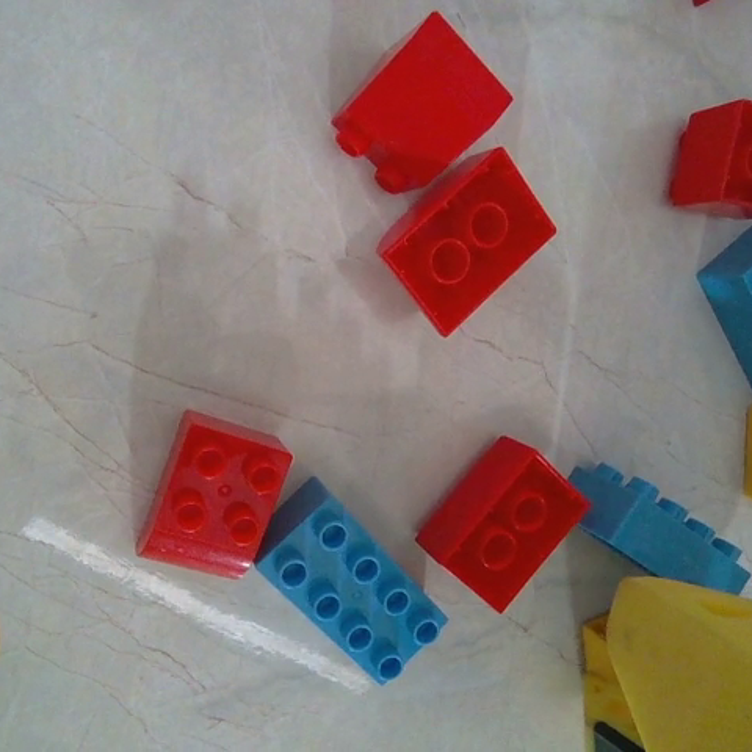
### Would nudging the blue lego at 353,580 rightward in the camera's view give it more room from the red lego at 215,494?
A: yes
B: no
A: yes

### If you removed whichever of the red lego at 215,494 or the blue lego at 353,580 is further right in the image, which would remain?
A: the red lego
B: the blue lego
A: the red lego

